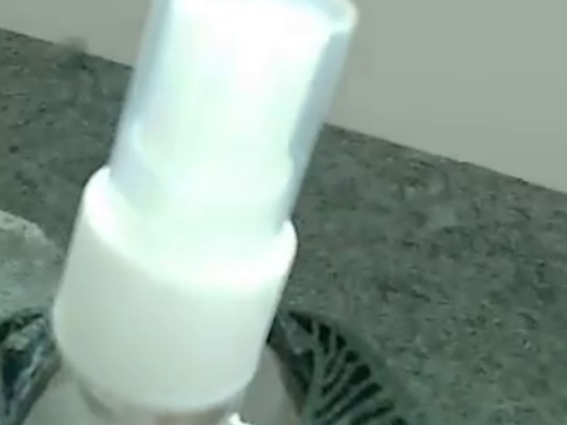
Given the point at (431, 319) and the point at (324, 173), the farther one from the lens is the point at (324, 173).
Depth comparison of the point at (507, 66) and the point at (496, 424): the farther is the point at (507, 66).
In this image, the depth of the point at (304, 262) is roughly 0.260 m.
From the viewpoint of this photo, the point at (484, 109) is 0.290 m away.
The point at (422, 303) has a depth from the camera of 0.255 m.
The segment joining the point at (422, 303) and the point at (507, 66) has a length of 0.086 m.
